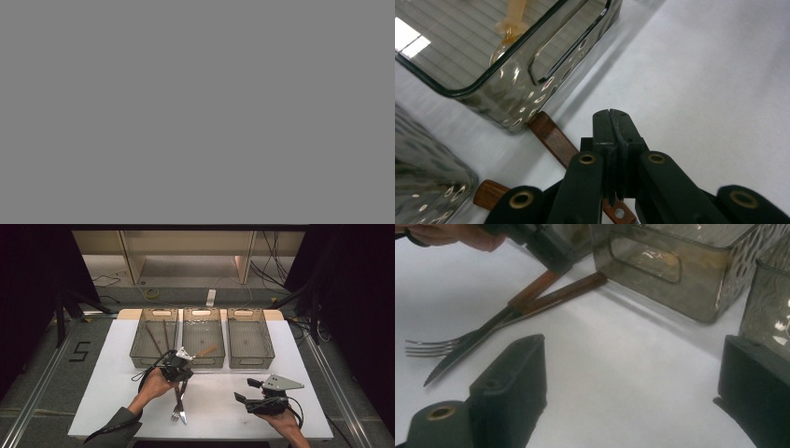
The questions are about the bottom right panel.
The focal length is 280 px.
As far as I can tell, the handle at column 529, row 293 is 30.5 cm from the camera.
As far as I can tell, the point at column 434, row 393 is 23.9 cm from the camera.
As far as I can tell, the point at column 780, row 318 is 18.6 cm from the camera.
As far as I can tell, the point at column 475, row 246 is 23.2 cm from the camera.
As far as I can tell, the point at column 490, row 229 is 21.4 cm from the camera.
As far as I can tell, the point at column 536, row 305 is 29.1 cm from the camera.
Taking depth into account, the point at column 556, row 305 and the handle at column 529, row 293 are 3.2 cm apart.
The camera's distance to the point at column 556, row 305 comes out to 29.8 cm.
